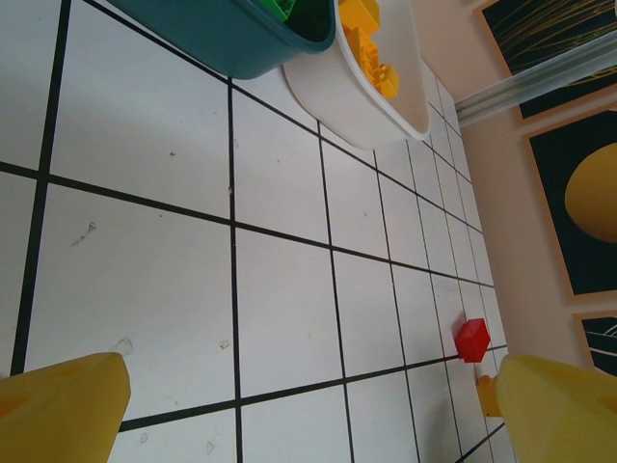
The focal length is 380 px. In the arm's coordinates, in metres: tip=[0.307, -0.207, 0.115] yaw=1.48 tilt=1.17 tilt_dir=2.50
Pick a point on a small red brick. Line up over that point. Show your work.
Small red brick: at (471, 340)
Going straight down, the gripper lands at: (107, 386)
Offset right in the picture ≈ 0.411 m
Offset up in the picture ≈ 0.071 m
Picture right, in the arm's axes = (cos(yaw), sin(yaw)) = (cos(1.48), sin(1.48)) = (0.091, 0.996)
Picture up, in the arm's axes = (-sin(yaw), cos(yaw)) = (-0.996, 0.091)
Move = offset right × picture right + offset up × picture up = 0.411 × (0.091, 0.996) + 0.071 × (-0.996, 0.091) = (-0.033, 0.416) m
Goal = tip + move = (0.307, -0.207) + (-0.033, 0.416) = (0.274, 0.209) m
Distance to move = √((-0.033)² + 0.416²) = 0.417 m
Lined up before the move (within 0.02 m)? 0.417 ≥ 0.02, so no
